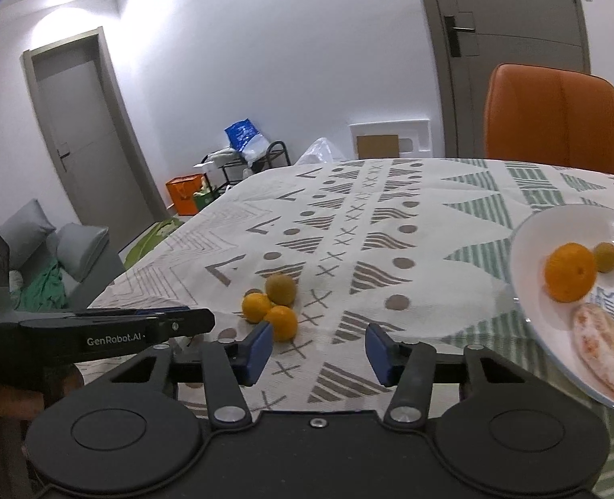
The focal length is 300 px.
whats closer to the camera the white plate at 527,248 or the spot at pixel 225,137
the white plate at 527,248
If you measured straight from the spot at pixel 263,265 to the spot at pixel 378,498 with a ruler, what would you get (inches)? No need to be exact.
10 in
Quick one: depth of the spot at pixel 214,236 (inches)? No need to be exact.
15 in
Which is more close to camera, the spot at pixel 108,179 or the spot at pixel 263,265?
the spot at pixel 263,265
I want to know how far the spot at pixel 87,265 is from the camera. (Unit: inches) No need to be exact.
49 in
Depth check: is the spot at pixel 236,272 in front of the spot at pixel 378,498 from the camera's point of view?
no
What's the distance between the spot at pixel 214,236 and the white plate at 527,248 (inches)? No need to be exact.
14 in
